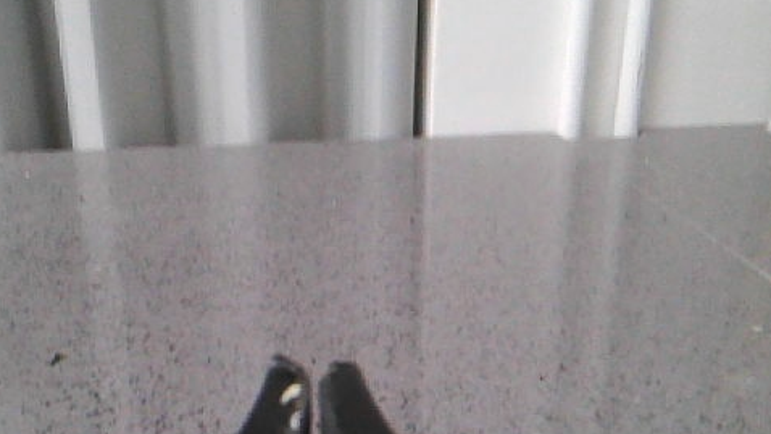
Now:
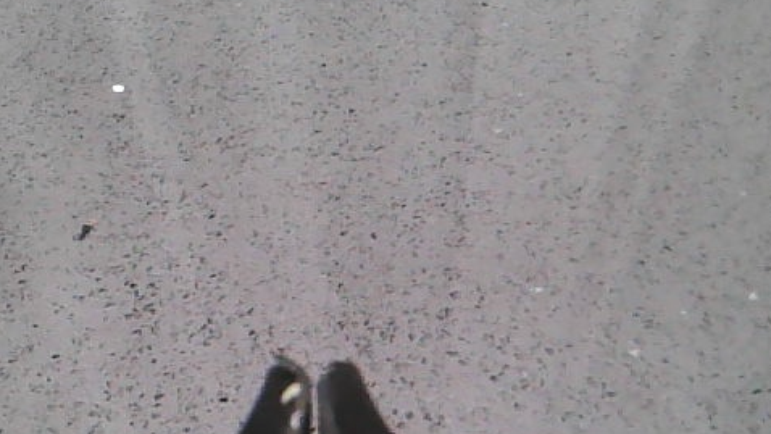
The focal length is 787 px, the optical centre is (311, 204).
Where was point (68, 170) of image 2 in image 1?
[47, 320]
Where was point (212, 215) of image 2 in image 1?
[172, 348]
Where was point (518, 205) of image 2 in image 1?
[438, 342]
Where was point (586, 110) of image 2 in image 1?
[495, 284]
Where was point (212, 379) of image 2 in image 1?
out of view
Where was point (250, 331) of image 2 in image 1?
[199, 424]
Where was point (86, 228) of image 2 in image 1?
[57, 357]
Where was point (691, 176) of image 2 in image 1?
[583, 325]
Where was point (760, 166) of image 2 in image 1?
[640, 319]
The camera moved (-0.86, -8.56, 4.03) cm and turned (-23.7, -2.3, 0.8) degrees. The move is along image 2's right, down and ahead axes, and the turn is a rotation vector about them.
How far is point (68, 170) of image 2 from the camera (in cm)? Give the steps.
Same point in image 1: (47, 320)
Lens distortion: small
Without the rotation = (47, 320) rotated by (23.7, 2.3, -0.8) degrees = (75, -7)
Disparity in y = -7 - 170 = -177 px
Pixels from centre = -7 - 204 = -211 px
Depth = (focal length · move down - pixels from centre · move ahead) / disparity = (787 · (-8.56) - (-211) · 4.03) / (-177) = (-6736.72 - (-850.33)) / (-177) = -5886.39 / (-177) = 33.3 cm
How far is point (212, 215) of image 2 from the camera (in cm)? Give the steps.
Same point in image 1: (172, 348)
Lens distortion: small
Without the rotation = (172, 348) rotated by (23.7, 2.3, -0.8) degrees = (203, 19)
Disparity in y = 19 - 215 = -196 px
Pixels from centre = 19 - 204 = -185 px
Depth = (focal length · move down - pixels from centre · move ahead) / disparity = (787 · (-8.56) - (-185) · 4.03) / (-196) = (-6736.72 - (-745.55)) / (-196) = -5991.17 / (-196) = 30.6 cm
